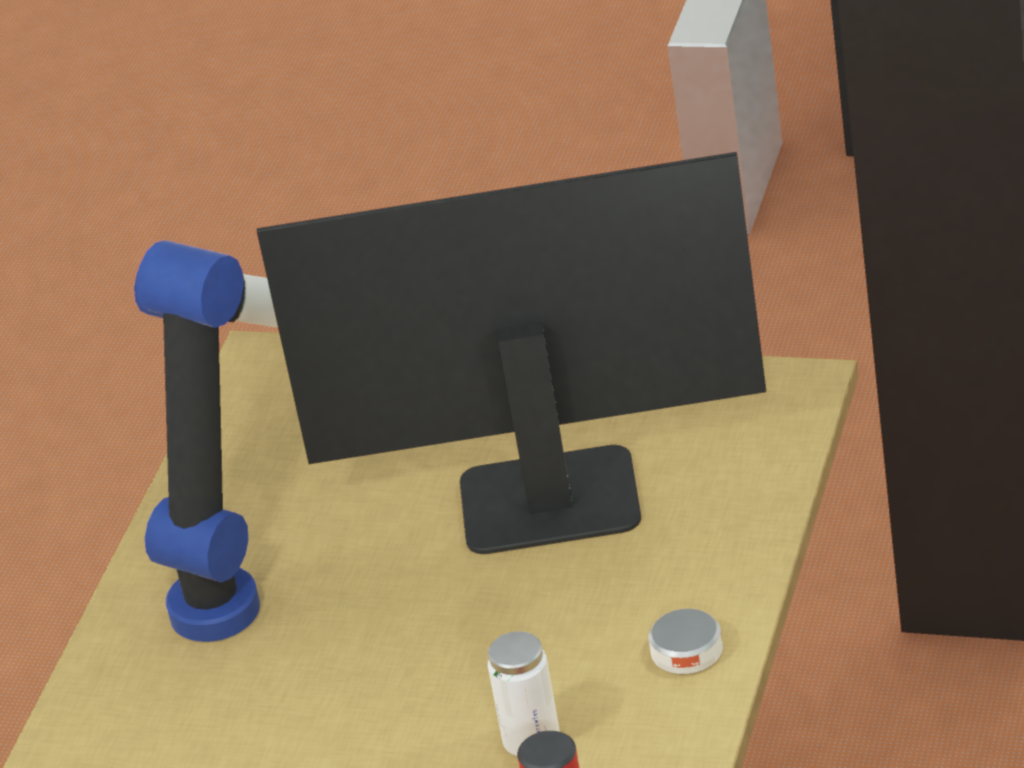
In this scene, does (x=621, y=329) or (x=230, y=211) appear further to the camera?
(x=230, y=211)

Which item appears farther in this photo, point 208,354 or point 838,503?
point 838,503

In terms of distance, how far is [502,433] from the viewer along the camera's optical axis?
4441 millimetres

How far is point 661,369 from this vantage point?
4401 mm

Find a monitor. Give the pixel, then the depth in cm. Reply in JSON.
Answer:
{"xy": [520, 331], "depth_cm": 433.5}

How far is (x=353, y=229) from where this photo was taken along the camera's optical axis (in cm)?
424.4

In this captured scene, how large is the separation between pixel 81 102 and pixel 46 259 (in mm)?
543

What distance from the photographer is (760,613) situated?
4293mm

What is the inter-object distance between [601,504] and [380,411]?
1.001 ft

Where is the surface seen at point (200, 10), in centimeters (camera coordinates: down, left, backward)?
(-77.3, 64.4, -745.7)

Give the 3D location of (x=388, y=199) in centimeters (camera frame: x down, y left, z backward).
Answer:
(-34.8, 23.3, -680.2)

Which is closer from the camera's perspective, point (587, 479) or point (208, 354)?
point (208, 354)

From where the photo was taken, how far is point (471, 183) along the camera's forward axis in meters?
6.806

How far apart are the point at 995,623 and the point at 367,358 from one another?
5.166 ft

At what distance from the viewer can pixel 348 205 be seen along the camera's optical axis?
6805 mm

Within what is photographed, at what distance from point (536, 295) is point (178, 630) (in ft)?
1.976

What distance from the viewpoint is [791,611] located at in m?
5.713

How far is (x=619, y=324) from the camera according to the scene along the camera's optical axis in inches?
171.47
